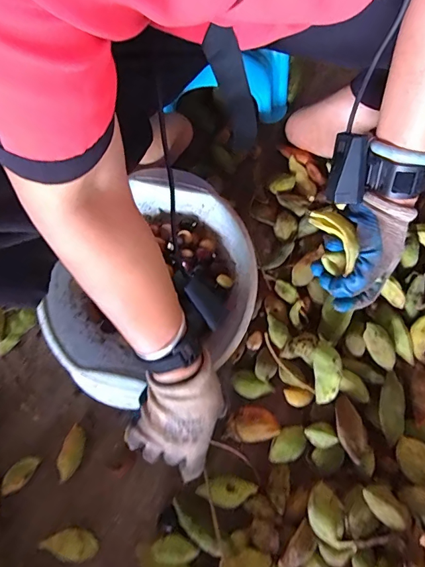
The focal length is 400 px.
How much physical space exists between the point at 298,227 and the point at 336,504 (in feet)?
1.117

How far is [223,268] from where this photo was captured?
0.562m

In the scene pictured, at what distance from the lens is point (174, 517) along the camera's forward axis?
54.5cm

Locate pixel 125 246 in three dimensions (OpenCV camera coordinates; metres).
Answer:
(-0.067, -0.030, 0.313)

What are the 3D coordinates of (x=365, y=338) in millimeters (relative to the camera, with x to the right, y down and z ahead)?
(194, 67, 525)

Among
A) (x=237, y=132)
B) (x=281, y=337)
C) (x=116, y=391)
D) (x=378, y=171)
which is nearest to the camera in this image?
(x=378, y=171)

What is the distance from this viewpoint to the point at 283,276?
576mm

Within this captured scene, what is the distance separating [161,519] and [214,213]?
0.389 m

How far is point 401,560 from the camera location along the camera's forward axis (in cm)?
44.8

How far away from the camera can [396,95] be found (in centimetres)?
34.8

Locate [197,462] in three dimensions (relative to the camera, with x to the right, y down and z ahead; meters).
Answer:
(-0.016, 0.192, 0.478)

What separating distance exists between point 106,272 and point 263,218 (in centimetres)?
33.3

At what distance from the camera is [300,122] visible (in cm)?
56.2

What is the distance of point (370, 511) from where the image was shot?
0.494 m

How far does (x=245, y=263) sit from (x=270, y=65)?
0.303m

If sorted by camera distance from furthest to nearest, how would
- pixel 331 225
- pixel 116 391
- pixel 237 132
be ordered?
pixel 237 132 > pixel 116 391 > pixel 331 225

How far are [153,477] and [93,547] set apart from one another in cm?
9.7

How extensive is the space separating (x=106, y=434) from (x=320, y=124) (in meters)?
0.507

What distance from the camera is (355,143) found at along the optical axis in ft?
1.231

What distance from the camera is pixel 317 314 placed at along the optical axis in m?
0.577

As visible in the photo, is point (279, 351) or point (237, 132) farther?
point (237, 132)

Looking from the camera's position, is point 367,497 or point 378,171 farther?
point 367,497
